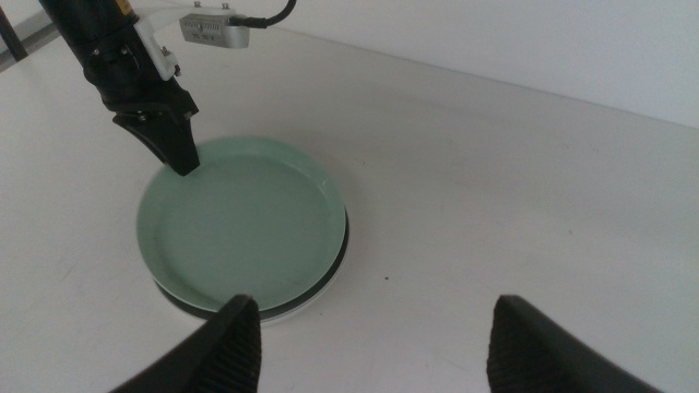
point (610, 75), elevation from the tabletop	4 cm
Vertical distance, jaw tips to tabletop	28 cm
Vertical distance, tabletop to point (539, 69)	2 cm
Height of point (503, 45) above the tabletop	5 cm
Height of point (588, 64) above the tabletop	4 cm
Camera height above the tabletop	39 cm
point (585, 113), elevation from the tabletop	0 cm
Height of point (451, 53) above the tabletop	2 cm
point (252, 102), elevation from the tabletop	0 cm
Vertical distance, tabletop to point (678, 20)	12 cm
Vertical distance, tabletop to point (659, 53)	8 cm
